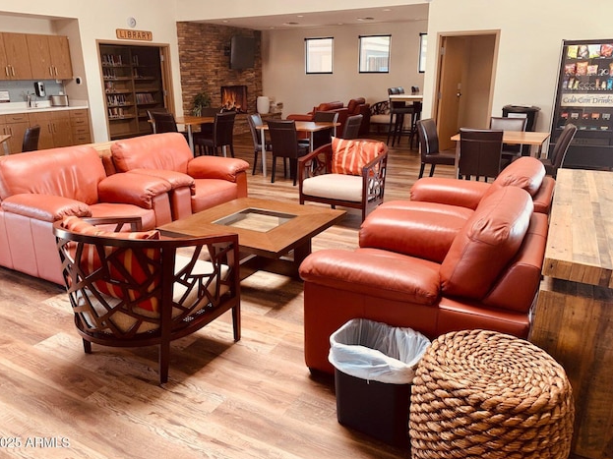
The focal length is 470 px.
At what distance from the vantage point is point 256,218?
340 centimetres

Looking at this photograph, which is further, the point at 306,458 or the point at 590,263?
the point at 306,458

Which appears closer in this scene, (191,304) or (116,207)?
(191,304)

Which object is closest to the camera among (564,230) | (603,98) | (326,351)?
(564,230)

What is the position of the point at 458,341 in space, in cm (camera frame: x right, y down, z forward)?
(50, 37, 153)

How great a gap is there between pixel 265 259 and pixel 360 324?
177 cm

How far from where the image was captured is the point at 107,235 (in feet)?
6.24

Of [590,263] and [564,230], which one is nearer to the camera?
[590,263]

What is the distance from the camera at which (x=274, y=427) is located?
1.93m

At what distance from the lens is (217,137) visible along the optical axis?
6870 mm

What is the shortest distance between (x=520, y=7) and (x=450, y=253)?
613 cm

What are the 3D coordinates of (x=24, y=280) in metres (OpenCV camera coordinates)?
(-2.01, 0.36, 3.31)

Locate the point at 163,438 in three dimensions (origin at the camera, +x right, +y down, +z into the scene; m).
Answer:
(-0.57, 0.84, 1.87)

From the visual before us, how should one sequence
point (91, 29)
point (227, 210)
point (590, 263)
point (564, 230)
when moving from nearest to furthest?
point (590, 263), point (564, 230), point (227, 210), point (91, 29)

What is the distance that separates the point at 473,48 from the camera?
8820 mm

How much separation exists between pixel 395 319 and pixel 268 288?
147 cm

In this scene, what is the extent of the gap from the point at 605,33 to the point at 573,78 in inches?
27.1

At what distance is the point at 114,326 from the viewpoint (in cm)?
206

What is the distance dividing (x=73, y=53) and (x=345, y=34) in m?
6.10

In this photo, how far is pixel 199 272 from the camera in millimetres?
2397

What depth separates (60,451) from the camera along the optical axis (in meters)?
1.80

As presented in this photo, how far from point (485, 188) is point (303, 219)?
49.8 inches

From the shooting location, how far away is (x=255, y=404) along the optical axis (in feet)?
6.77
